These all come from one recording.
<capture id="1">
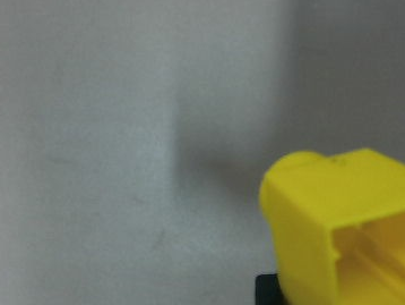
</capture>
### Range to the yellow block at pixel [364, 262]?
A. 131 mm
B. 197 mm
A

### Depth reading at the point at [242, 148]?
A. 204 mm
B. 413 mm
A

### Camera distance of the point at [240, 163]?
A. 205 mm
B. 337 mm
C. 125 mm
A

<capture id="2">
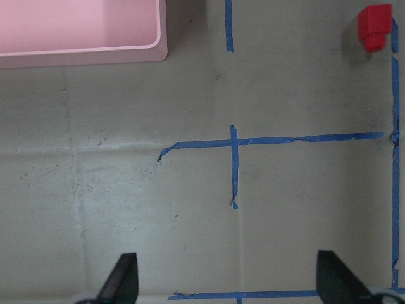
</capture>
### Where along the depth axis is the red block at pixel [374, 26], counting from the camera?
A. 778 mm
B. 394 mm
B

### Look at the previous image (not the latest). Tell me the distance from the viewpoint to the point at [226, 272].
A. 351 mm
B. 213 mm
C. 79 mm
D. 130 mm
B

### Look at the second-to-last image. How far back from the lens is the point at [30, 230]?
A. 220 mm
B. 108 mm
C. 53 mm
A

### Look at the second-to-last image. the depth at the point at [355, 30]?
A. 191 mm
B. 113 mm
A

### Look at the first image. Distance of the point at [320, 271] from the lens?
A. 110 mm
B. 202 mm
A

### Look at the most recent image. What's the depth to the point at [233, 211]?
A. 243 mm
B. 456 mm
B

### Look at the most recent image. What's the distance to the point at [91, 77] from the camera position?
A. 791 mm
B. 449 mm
B

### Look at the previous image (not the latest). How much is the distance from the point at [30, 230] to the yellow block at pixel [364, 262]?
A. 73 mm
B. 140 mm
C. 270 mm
B

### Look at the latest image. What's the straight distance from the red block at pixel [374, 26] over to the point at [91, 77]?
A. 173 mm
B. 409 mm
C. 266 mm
B

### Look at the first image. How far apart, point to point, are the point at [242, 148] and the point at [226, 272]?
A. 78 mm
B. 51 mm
B

